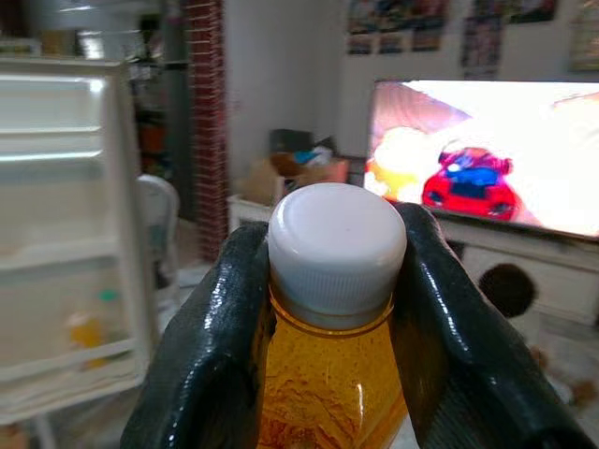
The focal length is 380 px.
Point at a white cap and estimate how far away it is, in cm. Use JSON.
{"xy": [335, 236], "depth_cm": 7.2}
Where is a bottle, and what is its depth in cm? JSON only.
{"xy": [333, 395], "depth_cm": 9.1}
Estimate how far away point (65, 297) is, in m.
0.823
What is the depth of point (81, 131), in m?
0.703
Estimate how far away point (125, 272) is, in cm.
81.1
